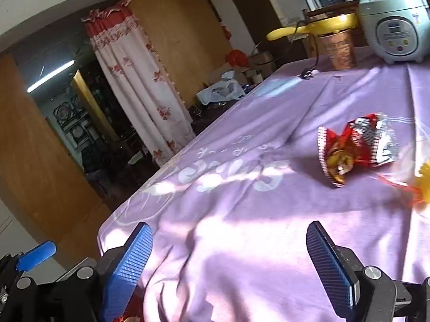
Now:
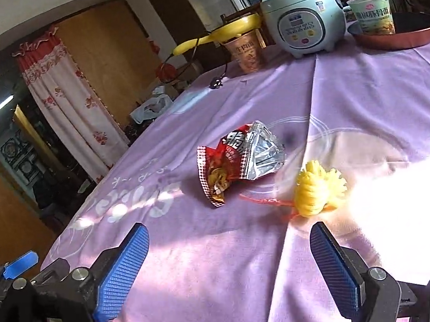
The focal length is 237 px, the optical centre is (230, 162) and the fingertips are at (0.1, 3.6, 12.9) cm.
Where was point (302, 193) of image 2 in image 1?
out of view
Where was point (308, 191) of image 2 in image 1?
out of view
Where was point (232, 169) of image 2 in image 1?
[359, 152]
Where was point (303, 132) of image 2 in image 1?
[410, 132]
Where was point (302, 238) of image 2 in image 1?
[423, 222]
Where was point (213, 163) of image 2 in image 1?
[336, 144]
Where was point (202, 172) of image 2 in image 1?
[321, 152]
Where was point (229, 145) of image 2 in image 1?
[355, 130]
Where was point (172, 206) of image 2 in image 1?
[282, 182]
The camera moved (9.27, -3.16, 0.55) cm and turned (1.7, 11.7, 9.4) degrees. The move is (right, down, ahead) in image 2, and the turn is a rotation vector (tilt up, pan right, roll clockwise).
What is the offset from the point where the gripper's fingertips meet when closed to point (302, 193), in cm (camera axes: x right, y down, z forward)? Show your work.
Same point in image 1: out of view, so can't triangulate
Depth ~ 19.0 cm
Right of the camera ~ 6.0 cm
Down from the camera ~ 2.6 cm
From the fingertips = (right, down, depth) - fingertips = (6.0, 2.6, 19.0) - (0.1, 3.6, 12.9) = (5.9, -1.0, 6.1) cm
Between the fingers? no
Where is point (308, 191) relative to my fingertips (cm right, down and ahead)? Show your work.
Same point in image 1: out of view, so can't triangulate
Depth ~ 18.5 cm
Right of the camera ~ 6.3 cm
Down from the camera ~ 2.4 cm
From the fingertips = (right, down, depth) - fingertips = (6.3, 2.4, 18.5) - (0.1, 3.6, 12.9) = (6.2, -1.2, 5.6) cm
Between the fingers? no
